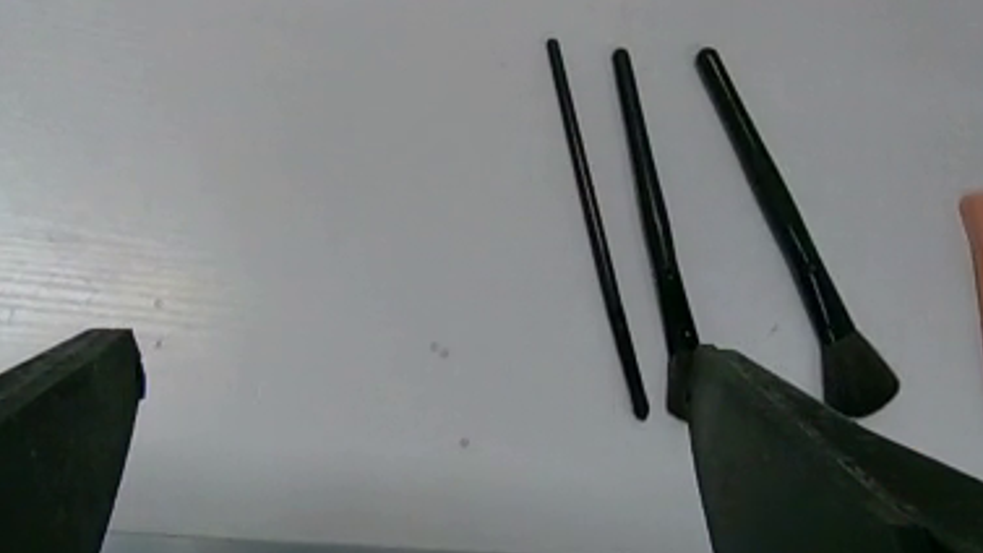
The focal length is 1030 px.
- L/R of the thin stick near x=556, y=56 w.r.t. gripper: right
- jaw tips to the thin stick near x=556, y=56 forward along the gripper's pointing direction: 28.3 centimetres
